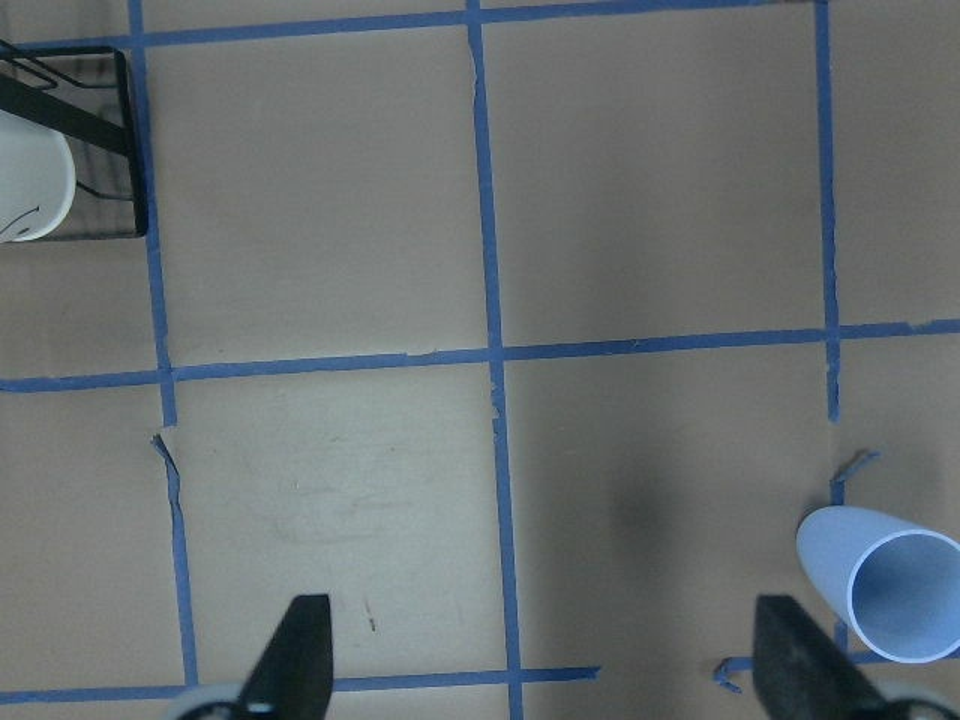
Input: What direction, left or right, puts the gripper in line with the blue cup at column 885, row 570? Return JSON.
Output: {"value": "right"}
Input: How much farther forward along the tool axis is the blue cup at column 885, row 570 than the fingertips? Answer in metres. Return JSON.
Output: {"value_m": 0.312}
